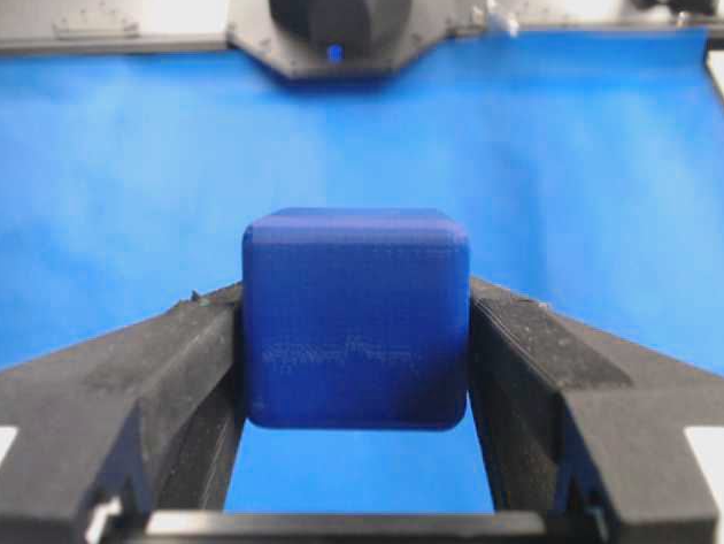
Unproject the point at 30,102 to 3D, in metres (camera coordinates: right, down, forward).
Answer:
(-0.270, -0.138, 0.589)

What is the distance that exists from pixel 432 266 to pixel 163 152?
1.523ft

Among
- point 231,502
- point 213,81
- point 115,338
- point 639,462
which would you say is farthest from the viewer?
point 213,81

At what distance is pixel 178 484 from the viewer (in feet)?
0.403

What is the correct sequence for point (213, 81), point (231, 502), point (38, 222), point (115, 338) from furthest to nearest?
point (213, 81) → point (38, 222) → point (231, 502) → point (115, 338)

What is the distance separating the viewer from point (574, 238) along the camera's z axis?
0.508m

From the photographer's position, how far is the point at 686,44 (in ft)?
1.989

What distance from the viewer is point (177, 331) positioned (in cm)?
12.0

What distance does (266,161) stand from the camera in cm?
55.1

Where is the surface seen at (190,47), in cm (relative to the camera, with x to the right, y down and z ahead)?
(-14.7, -19.2, 62.0)

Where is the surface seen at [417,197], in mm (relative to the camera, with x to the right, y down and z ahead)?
(40, -54, 531)

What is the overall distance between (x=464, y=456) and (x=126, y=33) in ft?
1.537

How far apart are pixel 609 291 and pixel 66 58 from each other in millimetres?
478

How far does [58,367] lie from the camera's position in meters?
0.102

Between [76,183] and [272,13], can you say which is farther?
[272,13]

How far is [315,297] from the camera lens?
0.134 meters

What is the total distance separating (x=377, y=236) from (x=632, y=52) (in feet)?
1.812

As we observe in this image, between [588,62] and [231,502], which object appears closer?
[231,502]

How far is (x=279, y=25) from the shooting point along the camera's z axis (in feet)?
1.995

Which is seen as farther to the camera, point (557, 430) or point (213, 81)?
point (213, 81)

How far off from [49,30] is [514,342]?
657 mm

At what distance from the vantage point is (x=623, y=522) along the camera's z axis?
81 millimetres

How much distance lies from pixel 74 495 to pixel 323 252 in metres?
0.062
